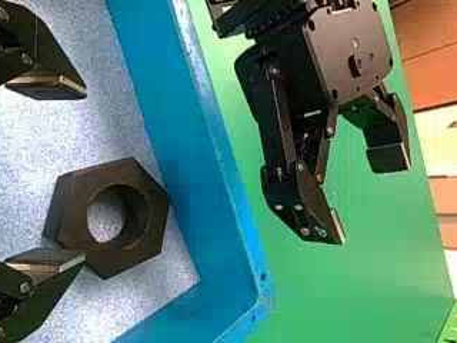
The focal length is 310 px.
Prompt: Before the grasp: does the nut seen at column 69, row 207 fit within a 0.046 m grip aperture?
Response: No.

Prompt: Tell me how far into the scene the nut seen at column 69, row 207 sits, measured from the camera. In metres, please.
Response: 0.234 m.

